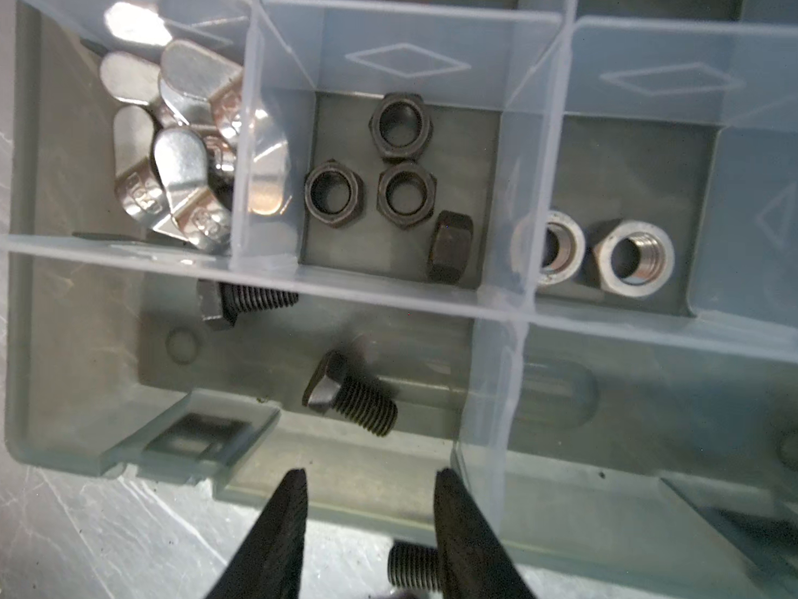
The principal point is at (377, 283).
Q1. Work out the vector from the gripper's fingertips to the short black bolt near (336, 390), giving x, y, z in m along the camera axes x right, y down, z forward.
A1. -0.011, -0.013, 0.037

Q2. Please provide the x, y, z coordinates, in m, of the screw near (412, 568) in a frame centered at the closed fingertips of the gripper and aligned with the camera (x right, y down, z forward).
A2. 0.018, 0.055, 0.048

